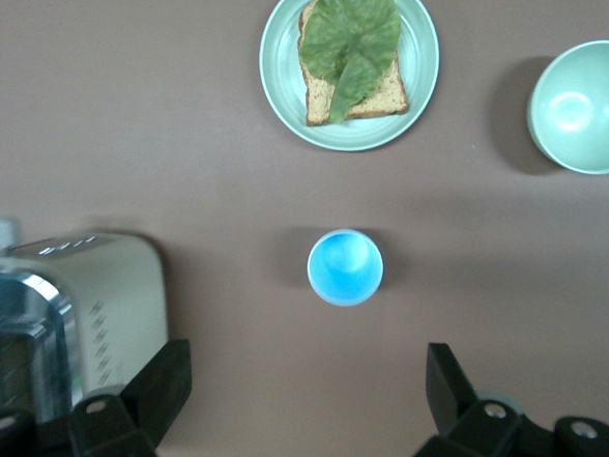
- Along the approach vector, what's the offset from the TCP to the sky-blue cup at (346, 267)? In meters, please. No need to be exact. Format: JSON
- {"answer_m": 0.32}
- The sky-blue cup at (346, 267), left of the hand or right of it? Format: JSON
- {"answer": "right"}
